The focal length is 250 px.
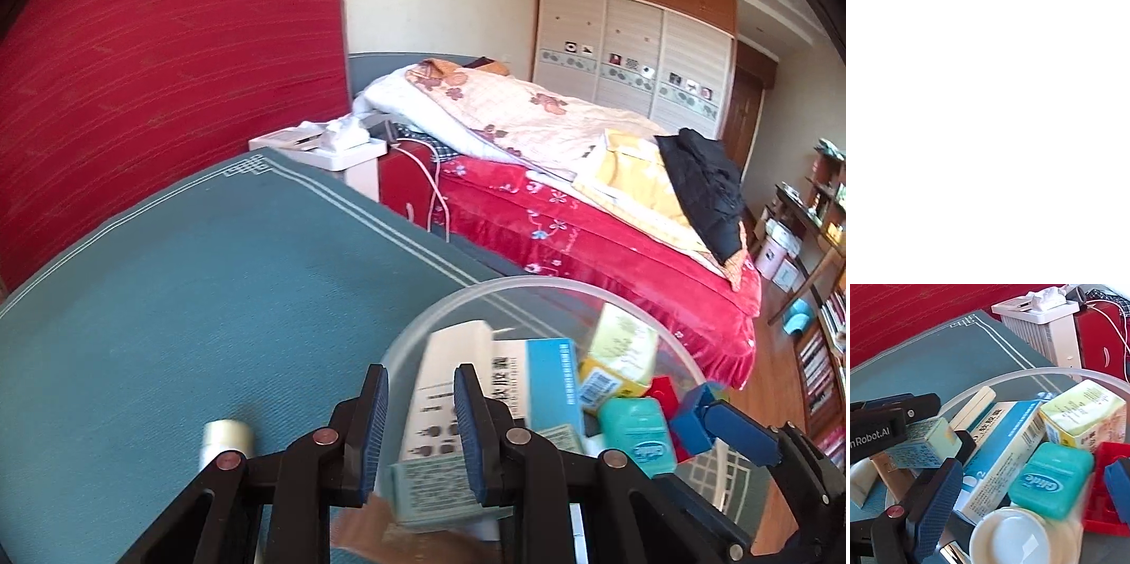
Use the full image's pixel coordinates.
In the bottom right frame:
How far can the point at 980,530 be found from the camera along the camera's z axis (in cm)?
14.0

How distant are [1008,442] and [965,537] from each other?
79mm

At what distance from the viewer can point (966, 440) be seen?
7.38 inches

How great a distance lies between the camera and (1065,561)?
0.389ft

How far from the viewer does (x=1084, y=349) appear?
100.5 cm

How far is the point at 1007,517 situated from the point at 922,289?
4.402 ft

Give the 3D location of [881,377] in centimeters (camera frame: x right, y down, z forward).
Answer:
(-24.2, -9.3, 49.3)

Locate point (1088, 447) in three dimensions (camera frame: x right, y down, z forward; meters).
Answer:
(0.068, 0.018, 0.160)

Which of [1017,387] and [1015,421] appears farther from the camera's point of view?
[1017,387]

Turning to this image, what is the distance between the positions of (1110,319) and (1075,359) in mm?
277

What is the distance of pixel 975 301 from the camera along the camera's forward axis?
1.28m

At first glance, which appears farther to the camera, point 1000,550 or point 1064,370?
point 1064,370

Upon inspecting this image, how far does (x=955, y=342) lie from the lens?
50.1 centimetres

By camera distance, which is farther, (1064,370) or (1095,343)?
(1095,343)

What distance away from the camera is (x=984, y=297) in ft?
4.24

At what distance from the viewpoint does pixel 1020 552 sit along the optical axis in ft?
0.41

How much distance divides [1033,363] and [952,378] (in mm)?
129
